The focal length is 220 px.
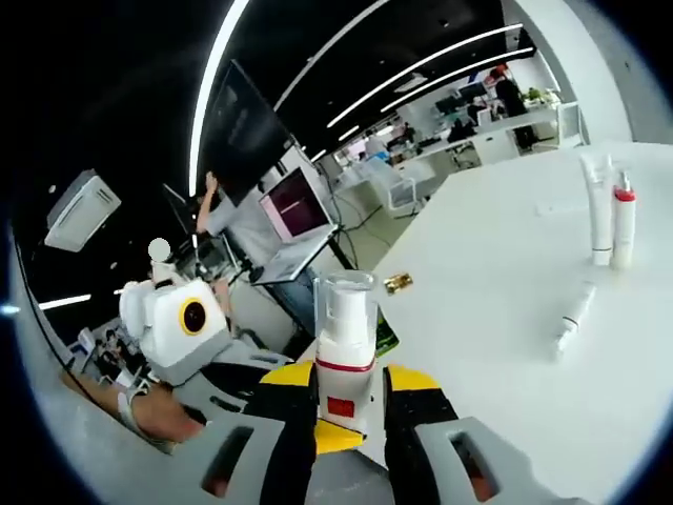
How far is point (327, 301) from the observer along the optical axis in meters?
0.099

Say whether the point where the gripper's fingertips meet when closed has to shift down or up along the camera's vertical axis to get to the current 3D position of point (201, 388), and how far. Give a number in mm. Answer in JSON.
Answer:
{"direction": "down", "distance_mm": 31}

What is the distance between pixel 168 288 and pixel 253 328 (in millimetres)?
1647

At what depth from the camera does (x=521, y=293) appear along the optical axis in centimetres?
27.8

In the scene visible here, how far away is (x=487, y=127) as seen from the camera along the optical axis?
1.954 metres

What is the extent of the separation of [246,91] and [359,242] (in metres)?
2.867

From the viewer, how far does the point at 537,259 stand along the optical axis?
0.980ft

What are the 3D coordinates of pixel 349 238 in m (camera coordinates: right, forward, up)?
(-0.008, 3.685, 0.426)

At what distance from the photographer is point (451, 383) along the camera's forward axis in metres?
0.240

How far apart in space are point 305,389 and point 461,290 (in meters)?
0.371

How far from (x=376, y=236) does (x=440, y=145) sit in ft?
4.941

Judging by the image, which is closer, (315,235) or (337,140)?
(315,235)

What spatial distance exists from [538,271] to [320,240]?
59.7cm

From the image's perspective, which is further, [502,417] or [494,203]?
[494,203]

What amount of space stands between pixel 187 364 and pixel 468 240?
0.559 meters

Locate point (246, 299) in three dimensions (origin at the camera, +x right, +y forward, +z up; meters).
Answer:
(-0.785, 1.547, -0.268)

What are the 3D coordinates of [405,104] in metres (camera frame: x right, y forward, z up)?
(1.355, 4.333, 3.917)

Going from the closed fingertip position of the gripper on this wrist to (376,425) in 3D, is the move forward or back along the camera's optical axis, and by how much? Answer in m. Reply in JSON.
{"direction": "forward", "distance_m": 0.116}

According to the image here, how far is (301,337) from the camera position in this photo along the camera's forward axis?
1.695 meters

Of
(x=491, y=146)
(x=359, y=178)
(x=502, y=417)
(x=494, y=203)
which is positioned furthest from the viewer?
(x=359, y=178)

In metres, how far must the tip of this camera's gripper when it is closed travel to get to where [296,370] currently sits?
0.055

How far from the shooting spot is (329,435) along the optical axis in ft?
0.313

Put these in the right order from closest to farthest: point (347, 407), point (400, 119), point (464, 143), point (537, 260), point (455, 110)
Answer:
point (347, 407) → point (537, 260) → point (464, 143) → point (455, 110) → point (400, 119)

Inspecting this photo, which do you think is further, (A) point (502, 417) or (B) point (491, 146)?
(B) point (491, 146)

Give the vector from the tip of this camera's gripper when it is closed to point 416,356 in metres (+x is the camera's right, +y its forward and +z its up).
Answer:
(0.092, 0.186, -0.087)

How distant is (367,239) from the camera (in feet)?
10.458

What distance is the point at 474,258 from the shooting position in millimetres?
418
